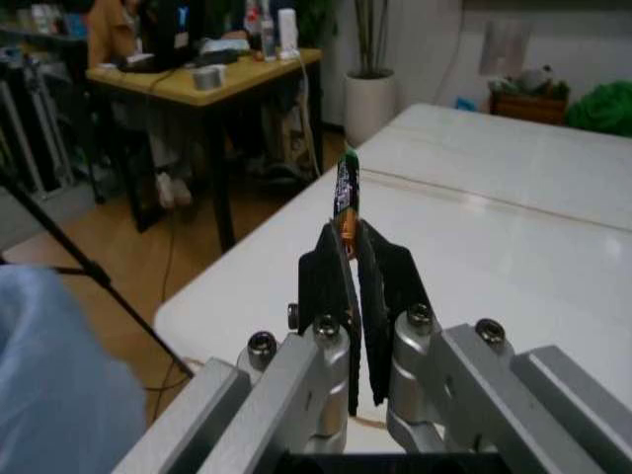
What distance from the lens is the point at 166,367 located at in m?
1.282

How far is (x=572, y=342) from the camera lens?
0.307 metres

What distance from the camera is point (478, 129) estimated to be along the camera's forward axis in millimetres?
699

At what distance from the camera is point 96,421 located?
0.633 ft

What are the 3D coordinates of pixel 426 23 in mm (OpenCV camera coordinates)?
(773, -1128, 2177)

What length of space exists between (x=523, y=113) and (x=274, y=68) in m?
1.345

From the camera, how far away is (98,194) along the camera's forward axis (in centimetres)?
226.0

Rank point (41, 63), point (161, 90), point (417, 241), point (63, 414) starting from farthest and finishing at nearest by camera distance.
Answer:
point (41, 63) → point (161, 90) → point (417, 241) → point (63, 414)

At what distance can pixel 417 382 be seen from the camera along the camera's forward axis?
86 millimetres

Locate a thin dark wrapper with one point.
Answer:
[345, 193]

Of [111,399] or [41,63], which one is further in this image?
[41,63]

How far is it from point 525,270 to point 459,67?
6.921 ft

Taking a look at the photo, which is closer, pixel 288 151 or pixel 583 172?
pixel 583 172

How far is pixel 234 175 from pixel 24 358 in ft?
7.834

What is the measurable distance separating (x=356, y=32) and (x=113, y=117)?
1820 millimetres

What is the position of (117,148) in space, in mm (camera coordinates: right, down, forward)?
(-1096, -390, 1761)

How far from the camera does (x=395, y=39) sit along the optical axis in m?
2.338

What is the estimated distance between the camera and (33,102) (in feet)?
7.237
